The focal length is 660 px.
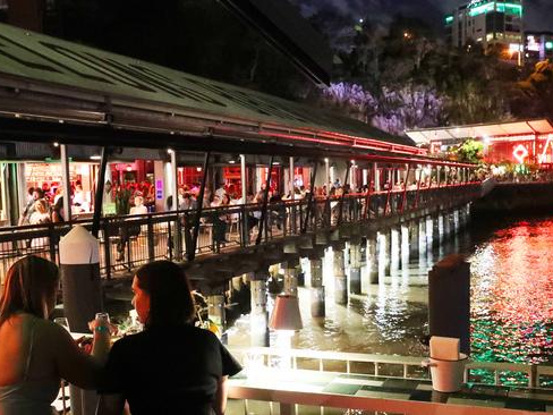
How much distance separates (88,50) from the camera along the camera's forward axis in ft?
63.3

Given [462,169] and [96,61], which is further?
[462,169]

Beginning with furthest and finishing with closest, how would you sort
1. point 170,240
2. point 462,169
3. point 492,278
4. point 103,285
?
point 462,169 > point 492,278 > point 170,240 > point 103,285

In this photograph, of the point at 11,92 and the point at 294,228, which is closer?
the point at 11,92

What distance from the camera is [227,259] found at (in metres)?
15.0

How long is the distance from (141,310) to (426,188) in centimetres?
3462

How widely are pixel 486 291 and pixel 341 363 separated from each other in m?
12.1

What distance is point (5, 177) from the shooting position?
17489 mm

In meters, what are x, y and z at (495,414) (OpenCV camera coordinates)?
(1.33, 1.25, 3.93)

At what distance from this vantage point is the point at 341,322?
20143 mm

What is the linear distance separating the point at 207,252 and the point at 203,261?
1.02 m

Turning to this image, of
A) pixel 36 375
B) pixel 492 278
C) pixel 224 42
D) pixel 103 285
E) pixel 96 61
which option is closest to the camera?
pixel 36 375

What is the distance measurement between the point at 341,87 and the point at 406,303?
47.0 meters

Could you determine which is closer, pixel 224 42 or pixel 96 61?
pixel 96 61

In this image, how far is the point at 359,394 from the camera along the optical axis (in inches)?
169

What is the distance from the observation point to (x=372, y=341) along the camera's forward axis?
58.5 feet

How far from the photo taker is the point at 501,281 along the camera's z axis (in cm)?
2730

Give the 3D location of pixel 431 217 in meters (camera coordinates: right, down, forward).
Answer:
(9.72, 0.61, 40.89)

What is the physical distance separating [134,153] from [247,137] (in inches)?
132

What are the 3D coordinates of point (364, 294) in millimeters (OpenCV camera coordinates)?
(3353, 3310, 24926)

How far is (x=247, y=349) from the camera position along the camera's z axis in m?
5.57

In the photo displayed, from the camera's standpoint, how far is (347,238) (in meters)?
23.1

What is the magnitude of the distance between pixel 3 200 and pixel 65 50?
4.25m
